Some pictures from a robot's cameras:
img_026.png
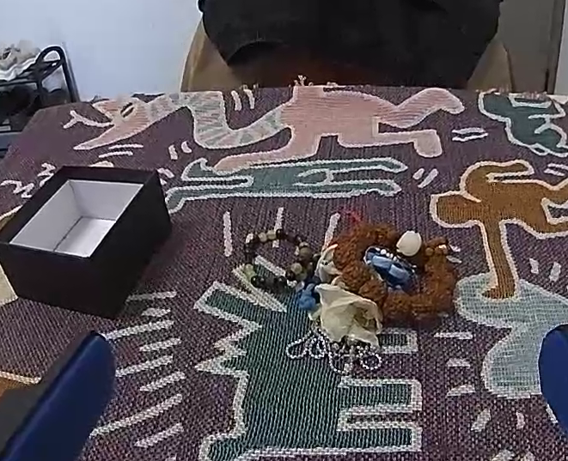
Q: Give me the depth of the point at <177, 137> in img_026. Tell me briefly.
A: It's 60.3 cm away.
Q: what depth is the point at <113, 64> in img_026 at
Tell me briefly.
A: Roughly 195.0 cm.
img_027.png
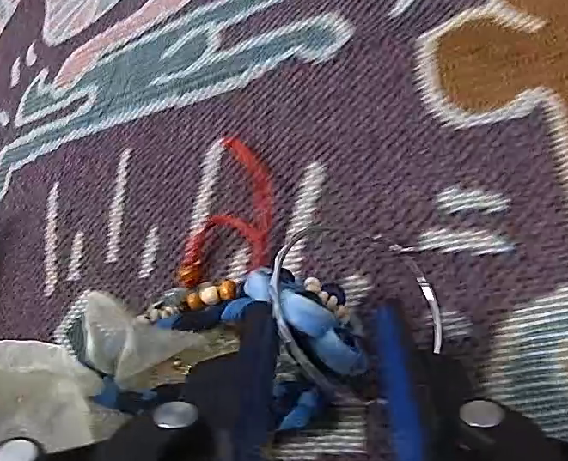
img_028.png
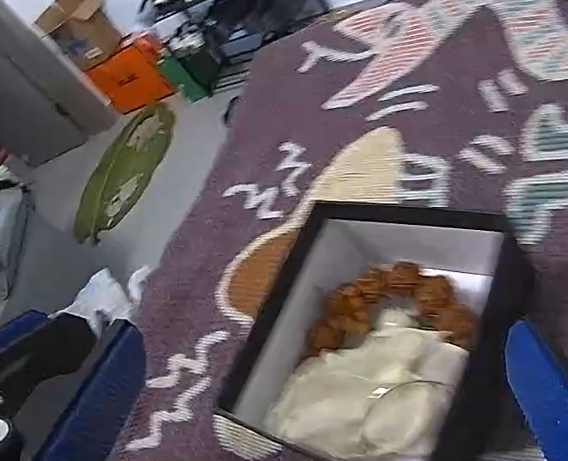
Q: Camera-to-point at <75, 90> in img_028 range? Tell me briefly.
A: About 261.5 cm.
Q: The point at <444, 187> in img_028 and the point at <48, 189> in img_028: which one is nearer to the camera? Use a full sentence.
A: It looks like the point at <444, 187> in img_028 is nearer.
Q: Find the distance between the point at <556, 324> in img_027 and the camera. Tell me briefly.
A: Roughly 12.6 cm from the viewpoint.
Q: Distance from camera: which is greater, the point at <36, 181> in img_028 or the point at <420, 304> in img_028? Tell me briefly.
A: My answer is the point at <36, 181> in img_028.
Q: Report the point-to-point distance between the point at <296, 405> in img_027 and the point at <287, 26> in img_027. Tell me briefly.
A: About 15.6 cm, straight-line.
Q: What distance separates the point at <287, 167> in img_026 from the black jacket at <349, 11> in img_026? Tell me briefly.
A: 36.8 cm or so.
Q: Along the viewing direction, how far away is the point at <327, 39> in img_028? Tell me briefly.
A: Roughly 44.0 cm from the viewpoint.
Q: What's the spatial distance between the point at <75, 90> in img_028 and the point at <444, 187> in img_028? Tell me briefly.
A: ~271.4 cm
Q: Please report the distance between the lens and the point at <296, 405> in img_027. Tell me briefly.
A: The point at <296, 405> in img_027 sits about 13.7 cm away.
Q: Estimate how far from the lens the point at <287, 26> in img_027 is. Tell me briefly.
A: Around 21.6 cm.
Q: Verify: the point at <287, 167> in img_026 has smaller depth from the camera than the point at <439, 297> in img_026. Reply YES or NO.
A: NO
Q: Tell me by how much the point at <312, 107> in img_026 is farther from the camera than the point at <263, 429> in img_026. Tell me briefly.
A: Depth difference is 30.3 cm.
